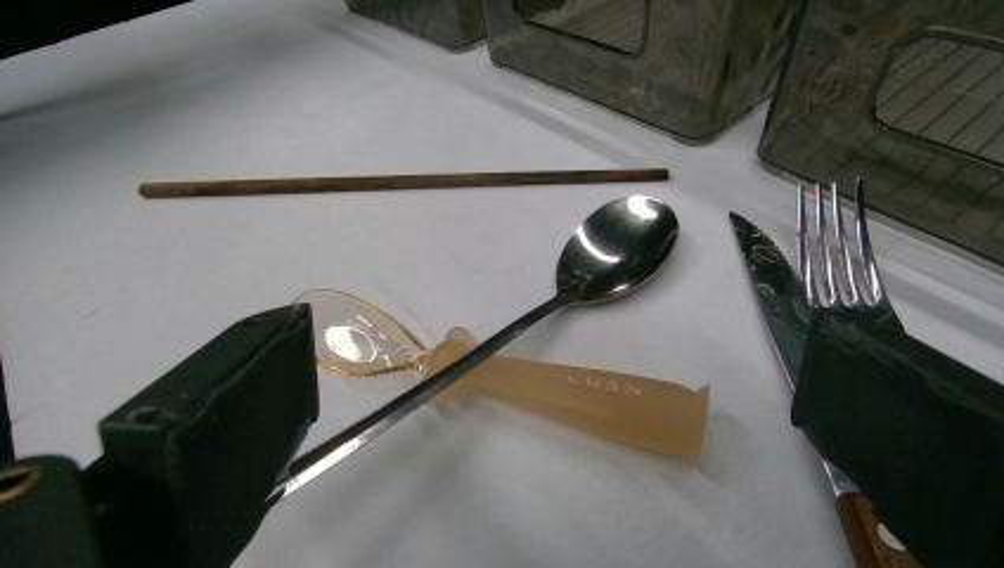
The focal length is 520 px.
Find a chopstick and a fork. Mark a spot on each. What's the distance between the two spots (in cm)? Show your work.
Chopstick: at (223, 188), depth ≈ 24.9 cm
Fork: at (839, 268), depth ≈ 16.6 cm
Offset across the image ≈ 24.8 cm
Depth offset = 24.9 - 16.6 = 8.3 cm
Straight-line distance = √(offset across the image² + depth offset²) = √(24.8² + 8.3²) = 26.2 cm
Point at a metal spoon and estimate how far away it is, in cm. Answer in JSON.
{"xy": [619, 247], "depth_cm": 17.8}
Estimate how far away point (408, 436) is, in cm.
14.8
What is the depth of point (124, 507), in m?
0.053
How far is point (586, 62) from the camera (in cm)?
24.3
